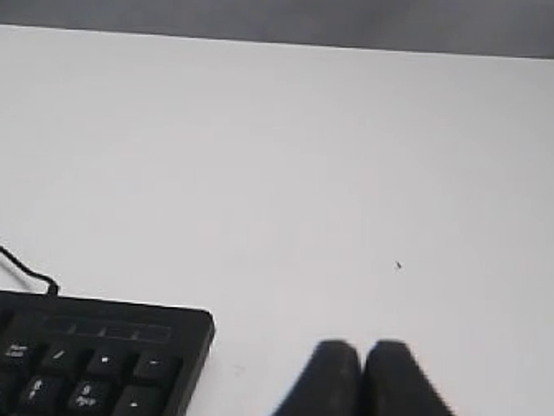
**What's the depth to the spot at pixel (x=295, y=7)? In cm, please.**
approximately 92.7 cm

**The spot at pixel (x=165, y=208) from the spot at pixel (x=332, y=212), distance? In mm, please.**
approximately 98 mm

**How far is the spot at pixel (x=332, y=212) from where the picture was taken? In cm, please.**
approximately 48.2 cm

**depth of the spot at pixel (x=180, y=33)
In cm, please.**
approximately 96.8 cm

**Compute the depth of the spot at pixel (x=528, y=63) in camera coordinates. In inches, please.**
approximately 25.9 in

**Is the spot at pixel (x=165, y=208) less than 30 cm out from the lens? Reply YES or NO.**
NO

